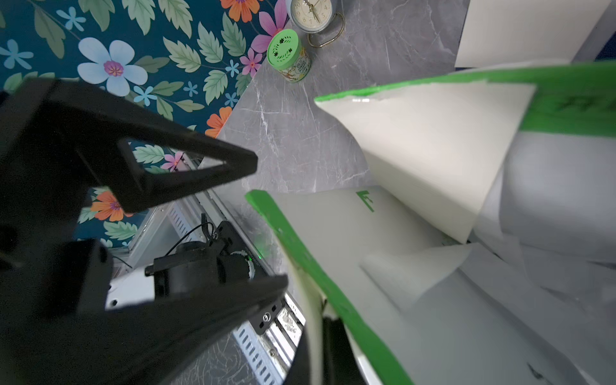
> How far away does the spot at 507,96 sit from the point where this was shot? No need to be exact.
Around 6 centimetres.
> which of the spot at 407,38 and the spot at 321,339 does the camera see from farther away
The spot at 407,38 is more distant.
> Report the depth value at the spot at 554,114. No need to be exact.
That's 6 centimetres.
